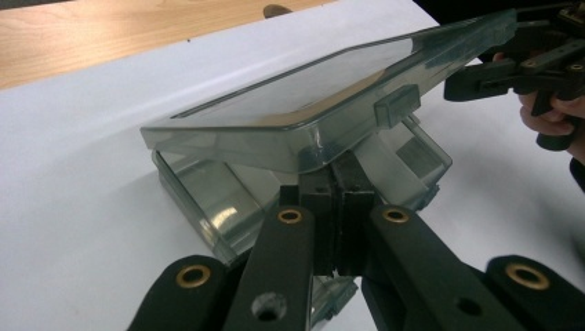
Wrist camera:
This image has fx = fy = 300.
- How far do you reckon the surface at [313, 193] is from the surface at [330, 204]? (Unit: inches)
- Straight-line distance, the surface at [313, 193] to the surface at [330, 204]: 0.2 inches.
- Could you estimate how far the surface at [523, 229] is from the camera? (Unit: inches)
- The scene depth at the surface at [523, 229] is 11.9 inches.
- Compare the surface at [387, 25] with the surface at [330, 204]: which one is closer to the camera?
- Comparing the surface at [387, 25] and the surface at [330, 204], the smaller distance from the camera belongs to the surface at [330, 204].
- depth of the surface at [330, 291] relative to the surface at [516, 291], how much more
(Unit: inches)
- The camera's distance to the surface at [330, 291] is greater than its distance to the surface at [516, 291] by 4.7 inches.
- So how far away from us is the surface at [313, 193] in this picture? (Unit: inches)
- The scene depth at the surface at [313, 193] is 3.0 inches.
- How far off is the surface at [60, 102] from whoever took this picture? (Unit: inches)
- Measured from the camera, the surface at [60, 102] is 8.1 inches away.
